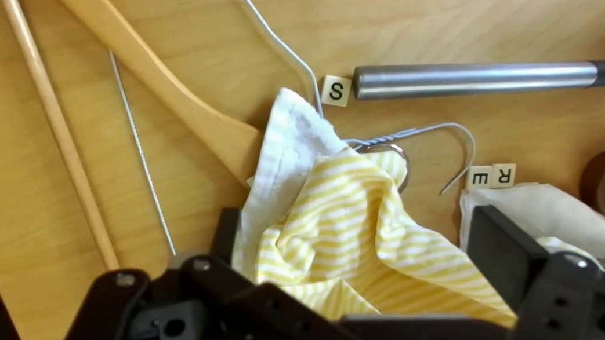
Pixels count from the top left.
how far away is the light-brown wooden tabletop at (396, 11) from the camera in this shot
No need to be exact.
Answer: 28 cm.
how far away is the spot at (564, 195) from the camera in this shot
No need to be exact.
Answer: 33 cm.
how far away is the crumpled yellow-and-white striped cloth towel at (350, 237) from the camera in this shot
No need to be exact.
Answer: 28 cm.
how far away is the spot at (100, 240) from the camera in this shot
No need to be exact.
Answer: 28 cm.
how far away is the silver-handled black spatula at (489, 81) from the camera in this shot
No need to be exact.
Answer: 27 cm.
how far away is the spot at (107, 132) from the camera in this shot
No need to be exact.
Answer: 27 cm.
